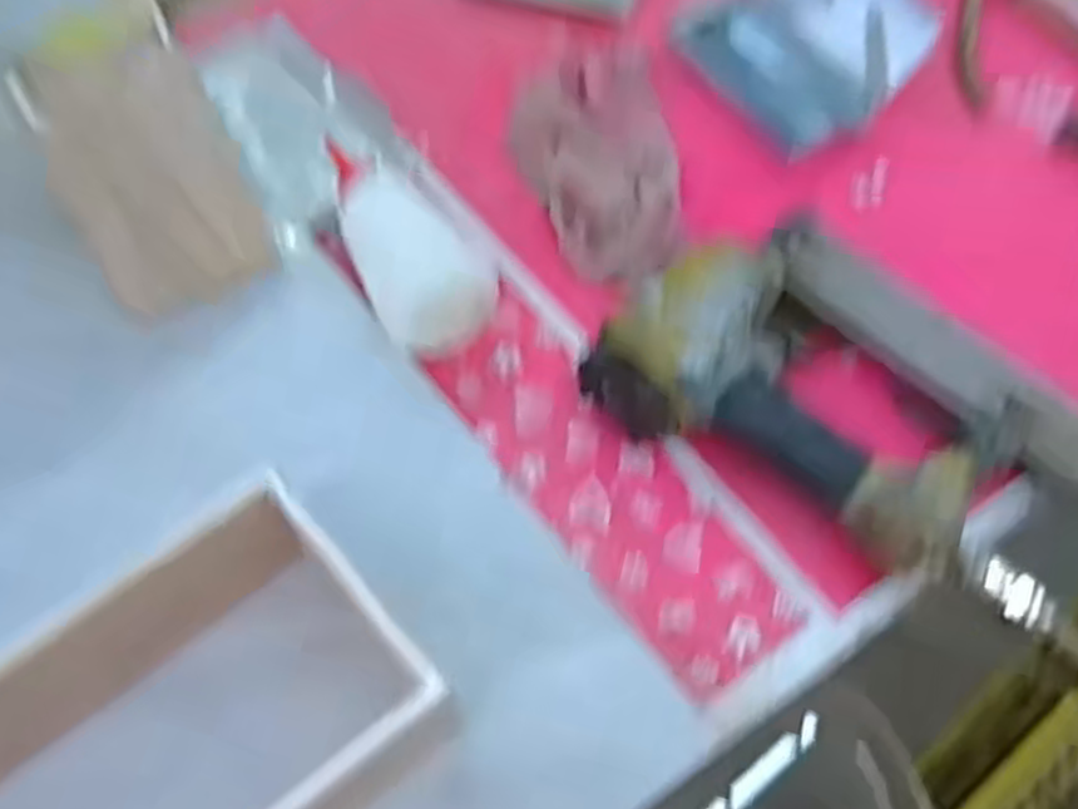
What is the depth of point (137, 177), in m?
0.513
